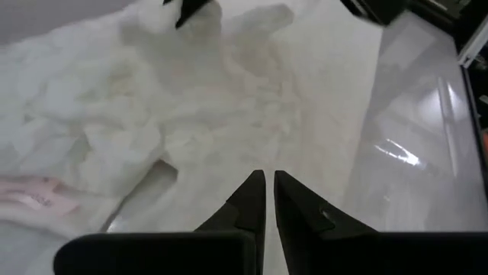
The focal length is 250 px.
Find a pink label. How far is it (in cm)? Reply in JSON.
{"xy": [29, 191], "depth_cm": 12.7}
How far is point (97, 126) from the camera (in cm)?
15.0
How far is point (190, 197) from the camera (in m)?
0.151
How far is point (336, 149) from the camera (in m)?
0.225
